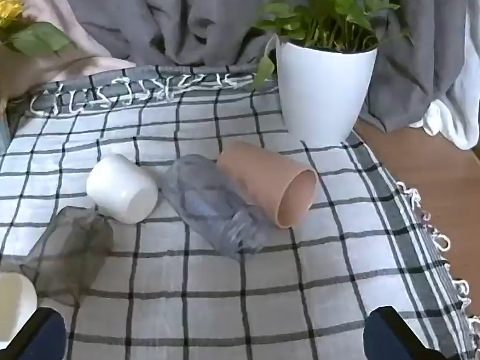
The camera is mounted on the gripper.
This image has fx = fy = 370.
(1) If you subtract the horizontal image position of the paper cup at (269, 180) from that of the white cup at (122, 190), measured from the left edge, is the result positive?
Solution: no
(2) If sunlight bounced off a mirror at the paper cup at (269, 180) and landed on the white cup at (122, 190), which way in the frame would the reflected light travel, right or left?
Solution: left
